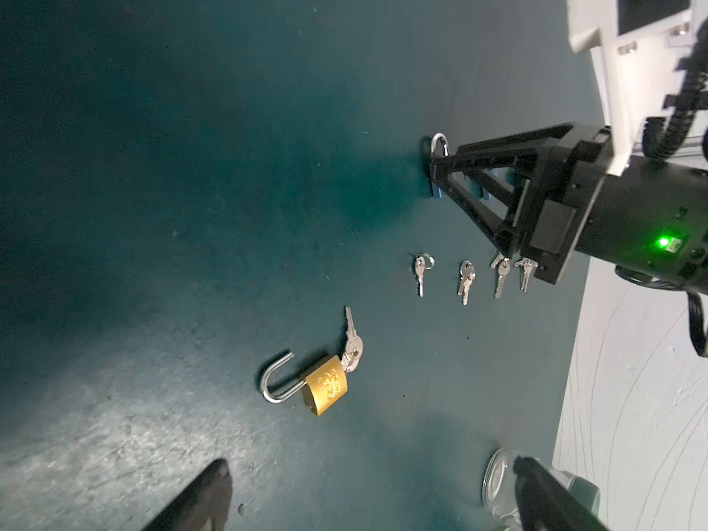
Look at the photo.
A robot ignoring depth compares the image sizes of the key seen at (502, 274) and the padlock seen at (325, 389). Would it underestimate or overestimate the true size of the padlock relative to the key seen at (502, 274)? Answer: Overestimate.
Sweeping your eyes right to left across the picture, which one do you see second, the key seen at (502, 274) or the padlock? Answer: The padlock.
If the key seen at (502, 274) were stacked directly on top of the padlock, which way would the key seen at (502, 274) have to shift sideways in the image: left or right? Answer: Left.
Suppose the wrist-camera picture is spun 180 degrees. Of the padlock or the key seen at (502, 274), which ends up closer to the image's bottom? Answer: The key.
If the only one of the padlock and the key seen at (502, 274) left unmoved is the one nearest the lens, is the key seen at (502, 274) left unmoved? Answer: No.
